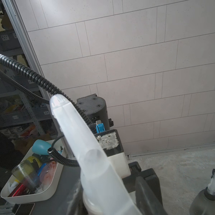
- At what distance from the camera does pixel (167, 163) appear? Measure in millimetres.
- 646mm
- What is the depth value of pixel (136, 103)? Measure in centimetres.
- 65.9cm
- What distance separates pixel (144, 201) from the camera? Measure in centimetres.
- 7.0cm
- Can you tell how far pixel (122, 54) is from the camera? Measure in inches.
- 22.0in
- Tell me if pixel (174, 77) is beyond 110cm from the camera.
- No
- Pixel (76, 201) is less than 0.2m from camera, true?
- Yes
